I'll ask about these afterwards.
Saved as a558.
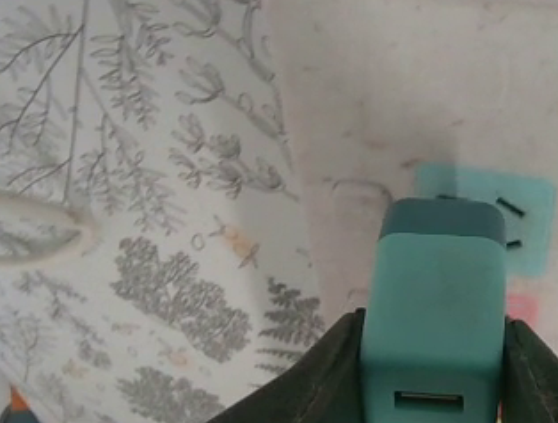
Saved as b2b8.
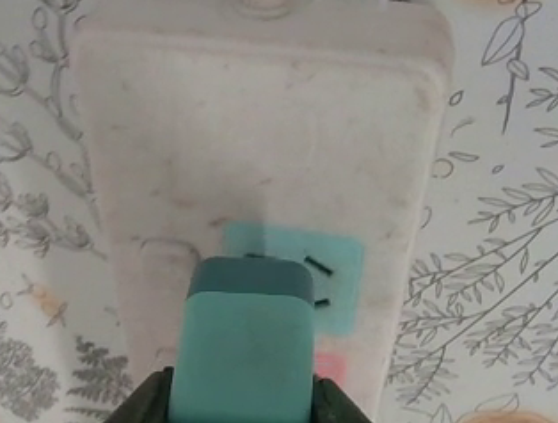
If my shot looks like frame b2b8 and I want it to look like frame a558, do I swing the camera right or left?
Left

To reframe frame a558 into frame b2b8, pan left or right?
Right

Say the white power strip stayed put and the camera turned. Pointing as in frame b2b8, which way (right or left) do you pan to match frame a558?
Left

